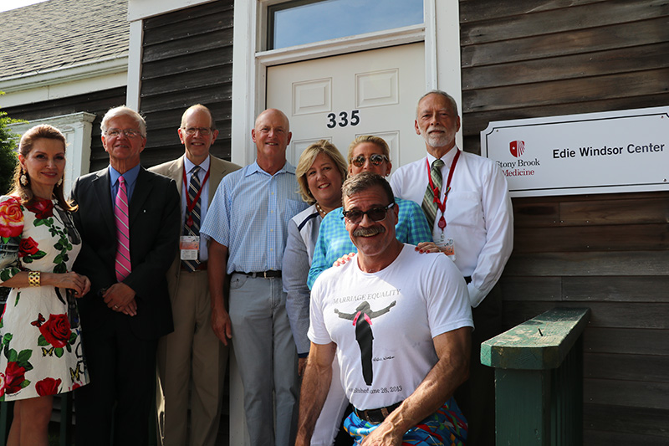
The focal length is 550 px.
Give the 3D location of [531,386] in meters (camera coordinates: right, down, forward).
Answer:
(0.48, 0.40, 1.34)

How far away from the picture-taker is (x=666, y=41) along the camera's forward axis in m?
2.58

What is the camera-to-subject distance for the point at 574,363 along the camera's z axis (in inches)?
87.9

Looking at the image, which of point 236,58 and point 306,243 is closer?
point 306,243

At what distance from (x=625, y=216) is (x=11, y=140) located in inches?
185

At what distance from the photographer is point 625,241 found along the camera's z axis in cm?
258

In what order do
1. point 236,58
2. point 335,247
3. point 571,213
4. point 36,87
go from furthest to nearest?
point 36,87, point 236,58, point 571,213, point 335,247

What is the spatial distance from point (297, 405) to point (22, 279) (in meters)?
1.40

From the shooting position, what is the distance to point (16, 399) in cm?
228

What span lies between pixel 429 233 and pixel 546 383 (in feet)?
3.20

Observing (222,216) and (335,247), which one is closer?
(335,247)

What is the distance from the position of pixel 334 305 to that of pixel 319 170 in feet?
2.84

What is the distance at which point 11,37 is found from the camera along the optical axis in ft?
25.4

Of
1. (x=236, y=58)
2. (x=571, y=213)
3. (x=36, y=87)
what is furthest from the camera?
(x=36, y=87)

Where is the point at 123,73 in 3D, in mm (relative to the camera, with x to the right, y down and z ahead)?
(-1855, -1315, 4789)

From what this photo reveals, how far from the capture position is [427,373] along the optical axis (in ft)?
5.74

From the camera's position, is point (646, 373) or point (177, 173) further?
point (177, 173)

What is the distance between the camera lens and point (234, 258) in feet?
9.28

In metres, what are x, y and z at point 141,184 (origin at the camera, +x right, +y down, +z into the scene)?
(-0.99, -0.20, 2.79)

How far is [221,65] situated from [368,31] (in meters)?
1.05

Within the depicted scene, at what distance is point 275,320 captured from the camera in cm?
277

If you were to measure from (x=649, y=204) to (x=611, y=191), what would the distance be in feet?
0.57

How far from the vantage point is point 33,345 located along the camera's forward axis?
2.34m
